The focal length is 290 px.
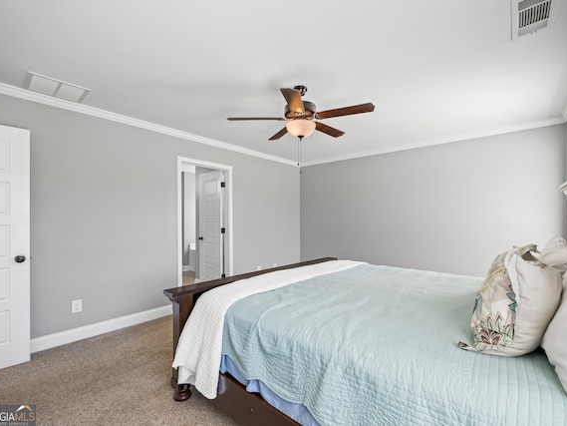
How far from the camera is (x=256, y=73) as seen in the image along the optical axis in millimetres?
2353

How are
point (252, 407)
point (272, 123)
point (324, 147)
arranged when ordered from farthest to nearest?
point (324, 147), point (272, 123), point (252, 407)

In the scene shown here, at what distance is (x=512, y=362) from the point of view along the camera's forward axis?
41.3 inches

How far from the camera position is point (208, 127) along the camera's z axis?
3709 millimetres

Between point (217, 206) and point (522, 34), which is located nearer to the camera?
point (522, 34)

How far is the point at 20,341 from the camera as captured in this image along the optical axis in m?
2.55

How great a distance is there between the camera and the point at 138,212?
3519mm

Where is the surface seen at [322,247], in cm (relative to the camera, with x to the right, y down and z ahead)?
(75, 67, 551)

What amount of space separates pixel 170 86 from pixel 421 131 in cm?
309

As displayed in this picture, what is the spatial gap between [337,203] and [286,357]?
4083 millimetres

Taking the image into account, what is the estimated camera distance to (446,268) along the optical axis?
407cm

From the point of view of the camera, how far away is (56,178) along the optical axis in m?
2.91

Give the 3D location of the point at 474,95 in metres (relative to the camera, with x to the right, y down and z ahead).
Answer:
(1.85, -1.14, 2.73)

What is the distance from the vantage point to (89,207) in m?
3.14

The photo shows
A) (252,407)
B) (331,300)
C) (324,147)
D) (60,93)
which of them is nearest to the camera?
(252,407)

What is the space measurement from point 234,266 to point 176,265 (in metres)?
1.05

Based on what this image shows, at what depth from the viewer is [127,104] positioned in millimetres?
3004

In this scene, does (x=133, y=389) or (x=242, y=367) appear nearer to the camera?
(x=242, y=367)

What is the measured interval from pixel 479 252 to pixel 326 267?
2408 millimetres

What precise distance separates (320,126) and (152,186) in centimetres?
225

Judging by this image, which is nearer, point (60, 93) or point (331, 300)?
point (331, 300)

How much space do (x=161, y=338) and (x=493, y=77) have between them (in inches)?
155

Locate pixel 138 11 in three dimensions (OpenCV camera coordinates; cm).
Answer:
(-84, -117, 169)
